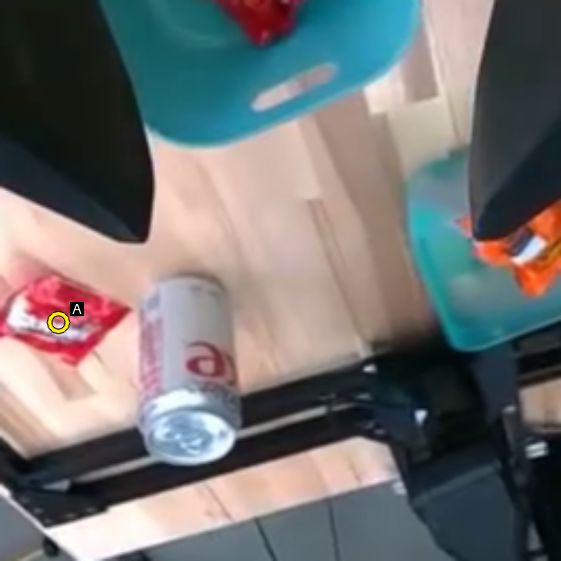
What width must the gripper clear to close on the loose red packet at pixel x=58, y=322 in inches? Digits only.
2.8
